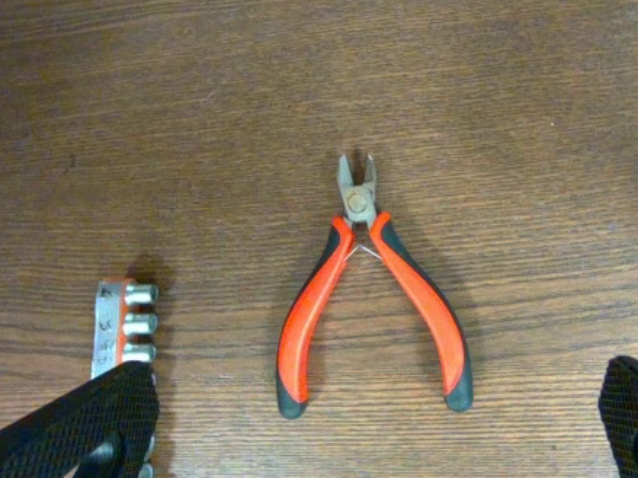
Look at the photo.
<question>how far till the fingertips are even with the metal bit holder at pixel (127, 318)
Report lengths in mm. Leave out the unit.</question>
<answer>87</answer>
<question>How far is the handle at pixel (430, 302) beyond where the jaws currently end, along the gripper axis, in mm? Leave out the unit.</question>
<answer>78</answer>
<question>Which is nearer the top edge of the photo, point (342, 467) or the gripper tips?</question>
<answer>the gripper tips</answer>
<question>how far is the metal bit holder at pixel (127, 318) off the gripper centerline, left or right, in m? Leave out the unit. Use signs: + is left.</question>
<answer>+0.106</answer>
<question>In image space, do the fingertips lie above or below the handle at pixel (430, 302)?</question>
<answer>below</answer>
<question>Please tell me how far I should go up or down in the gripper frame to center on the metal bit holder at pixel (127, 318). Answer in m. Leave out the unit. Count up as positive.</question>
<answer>-0.052</answer>
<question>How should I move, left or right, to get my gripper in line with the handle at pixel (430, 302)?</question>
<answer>right</answer>
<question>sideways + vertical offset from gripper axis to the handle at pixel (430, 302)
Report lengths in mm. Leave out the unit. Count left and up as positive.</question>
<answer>[-19, -37]</answer>
